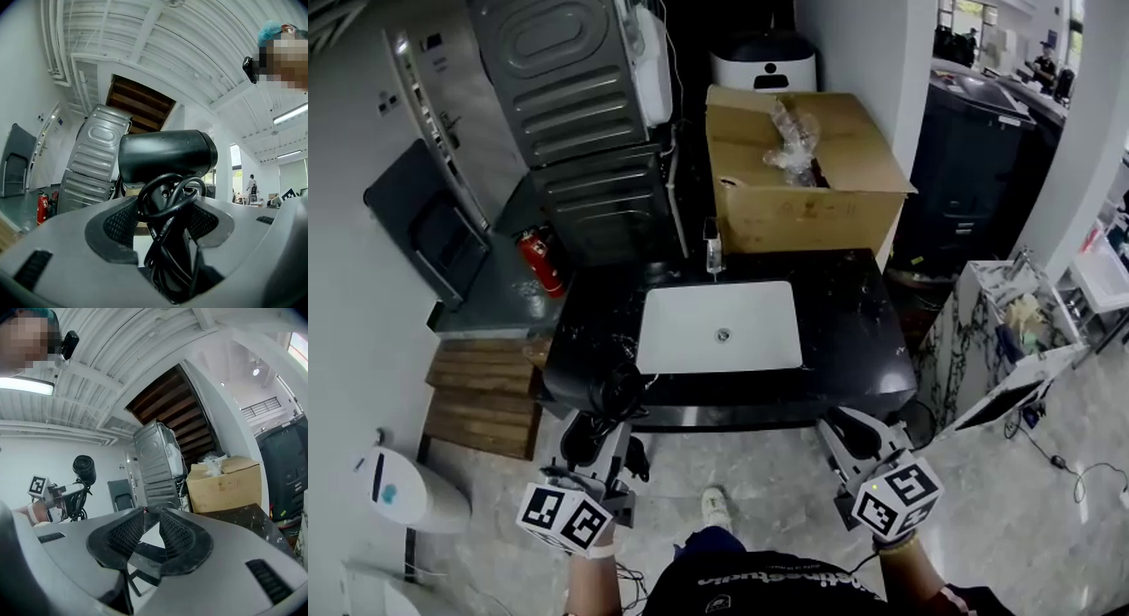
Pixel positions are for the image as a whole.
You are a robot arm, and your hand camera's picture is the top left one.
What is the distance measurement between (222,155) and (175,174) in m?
1.852

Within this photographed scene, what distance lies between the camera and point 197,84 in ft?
4.220

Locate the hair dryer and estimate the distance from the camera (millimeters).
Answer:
[165,156], 106 millimeters

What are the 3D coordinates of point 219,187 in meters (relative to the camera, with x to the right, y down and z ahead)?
(1.156, 0.603, 1.349)

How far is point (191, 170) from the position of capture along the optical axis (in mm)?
110

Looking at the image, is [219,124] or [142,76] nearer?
[142,76]

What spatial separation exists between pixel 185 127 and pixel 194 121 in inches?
26.11

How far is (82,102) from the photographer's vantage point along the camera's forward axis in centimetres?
167.0

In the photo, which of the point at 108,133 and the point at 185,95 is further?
the point at 185,95

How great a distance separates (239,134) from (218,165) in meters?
1.779

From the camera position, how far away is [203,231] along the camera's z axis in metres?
0.065

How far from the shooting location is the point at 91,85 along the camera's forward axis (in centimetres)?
147.1

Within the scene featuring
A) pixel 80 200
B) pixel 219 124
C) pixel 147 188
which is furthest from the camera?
pixel 219 124

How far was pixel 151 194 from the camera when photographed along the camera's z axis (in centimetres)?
10.3

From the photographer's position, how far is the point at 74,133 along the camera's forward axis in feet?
6.922

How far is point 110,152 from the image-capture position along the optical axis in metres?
0.920

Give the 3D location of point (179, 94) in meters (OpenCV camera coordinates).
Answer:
(0.421, -1.016, 1.352)

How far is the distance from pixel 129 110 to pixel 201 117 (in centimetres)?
152.8
